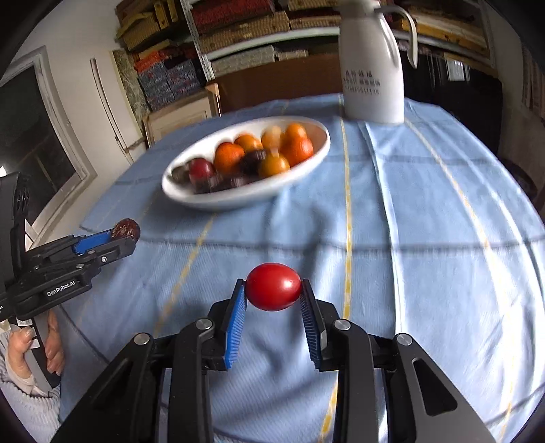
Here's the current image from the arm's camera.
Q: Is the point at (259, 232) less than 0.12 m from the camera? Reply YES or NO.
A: NO.
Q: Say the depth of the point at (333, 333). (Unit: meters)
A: 0.071
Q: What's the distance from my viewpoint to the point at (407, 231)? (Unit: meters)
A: 0.170
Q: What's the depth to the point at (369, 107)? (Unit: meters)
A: 0.334
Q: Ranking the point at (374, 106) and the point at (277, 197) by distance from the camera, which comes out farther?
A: point at (374, 106)
